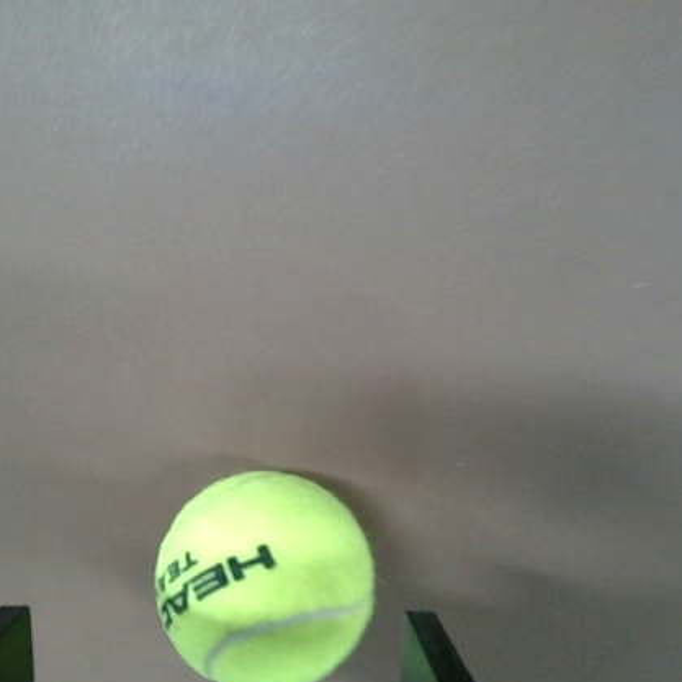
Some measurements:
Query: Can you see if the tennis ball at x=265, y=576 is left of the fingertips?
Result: No
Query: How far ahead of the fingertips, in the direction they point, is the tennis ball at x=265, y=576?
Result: 0.3 in
